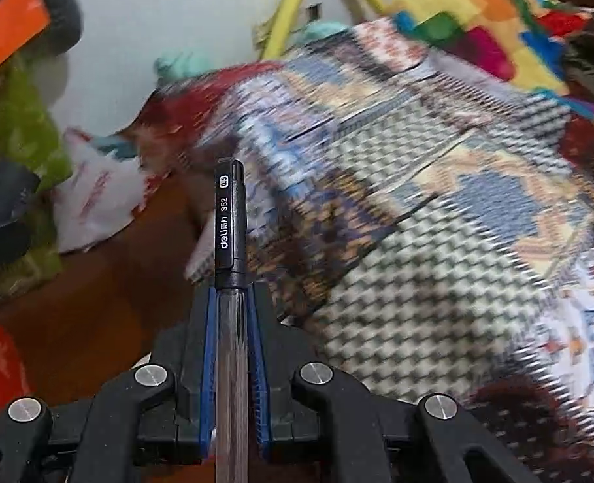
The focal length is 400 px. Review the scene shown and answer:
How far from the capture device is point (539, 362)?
1.112ft

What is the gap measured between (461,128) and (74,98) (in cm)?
106.0

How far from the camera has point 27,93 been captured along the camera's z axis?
0.560 meters

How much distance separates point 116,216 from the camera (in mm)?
1005

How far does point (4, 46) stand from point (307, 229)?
535 millimetres

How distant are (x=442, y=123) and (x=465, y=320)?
325mm

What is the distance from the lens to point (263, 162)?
19.06 inches

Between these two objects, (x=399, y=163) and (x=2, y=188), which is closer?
(x=2, y=188)

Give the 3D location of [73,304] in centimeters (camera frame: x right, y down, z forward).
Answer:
(-54.9, 17.2, 89.1)

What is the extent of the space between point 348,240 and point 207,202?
0.845 ft

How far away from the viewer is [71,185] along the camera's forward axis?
90.9 centimetres

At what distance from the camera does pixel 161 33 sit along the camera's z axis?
106.8 centimetres

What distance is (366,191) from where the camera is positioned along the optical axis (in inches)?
19.16

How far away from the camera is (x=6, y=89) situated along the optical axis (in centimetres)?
51.2

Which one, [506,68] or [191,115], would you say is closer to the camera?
[191,115]

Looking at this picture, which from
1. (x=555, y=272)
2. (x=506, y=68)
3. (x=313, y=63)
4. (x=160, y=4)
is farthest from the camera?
(x=160, y=4)

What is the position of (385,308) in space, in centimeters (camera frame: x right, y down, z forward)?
(9.7, 7.3, 43.0)
